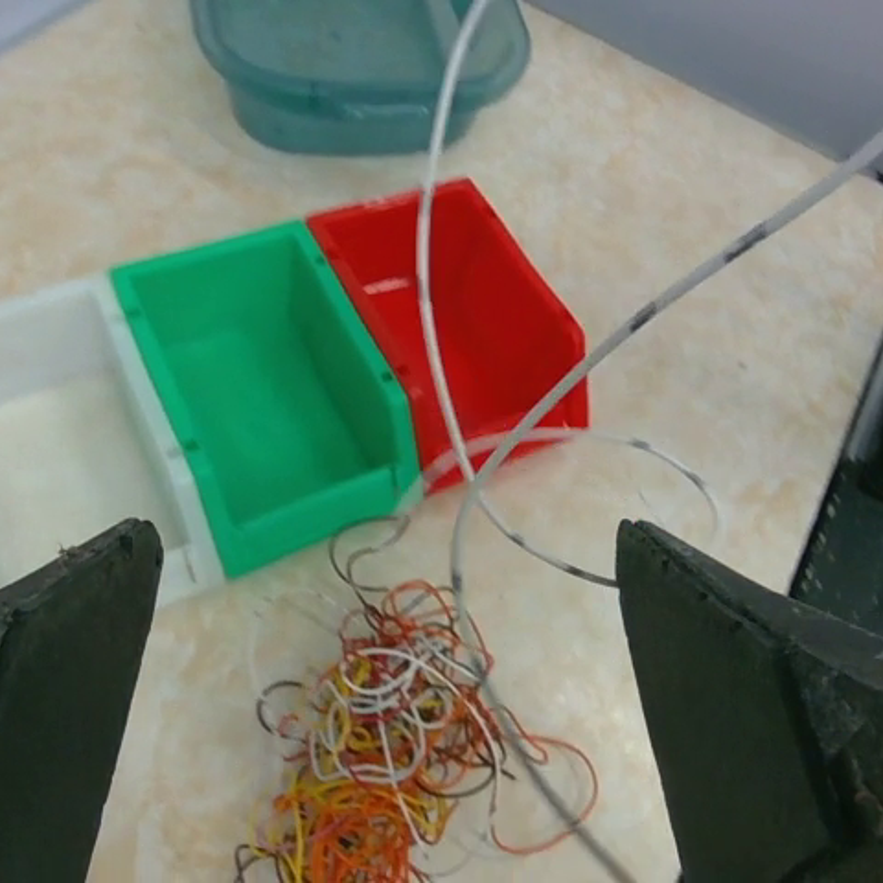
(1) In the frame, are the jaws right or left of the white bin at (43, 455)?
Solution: right
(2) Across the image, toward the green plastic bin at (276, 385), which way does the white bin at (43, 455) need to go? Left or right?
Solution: right
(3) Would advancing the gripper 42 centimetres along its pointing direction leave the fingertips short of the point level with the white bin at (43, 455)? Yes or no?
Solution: no
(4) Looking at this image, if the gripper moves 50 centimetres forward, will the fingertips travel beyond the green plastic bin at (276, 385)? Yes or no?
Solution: yes
